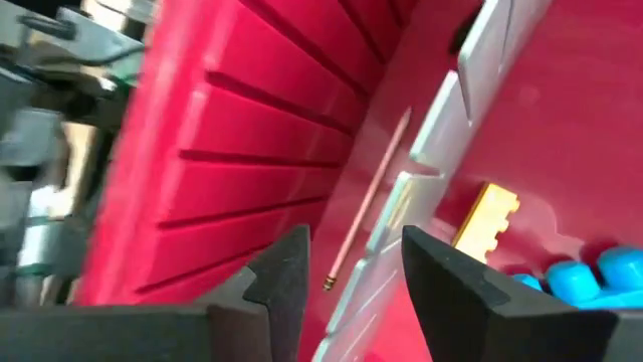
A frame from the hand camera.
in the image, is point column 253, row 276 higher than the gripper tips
no

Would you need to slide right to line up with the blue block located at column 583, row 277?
yes

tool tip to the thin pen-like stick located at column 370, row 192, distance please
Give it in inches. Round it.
8

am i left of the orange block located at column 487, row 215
yes

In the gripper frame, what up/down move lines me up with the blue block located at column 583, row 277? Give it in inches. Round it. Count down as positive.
3

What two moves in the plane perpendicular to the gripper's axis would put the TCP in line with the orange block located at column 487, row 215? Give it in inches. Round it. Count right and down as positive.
(4, 2)

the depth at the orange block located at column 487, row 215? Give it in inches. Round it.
9

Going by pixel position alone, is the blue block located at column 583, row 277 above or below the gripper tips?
below

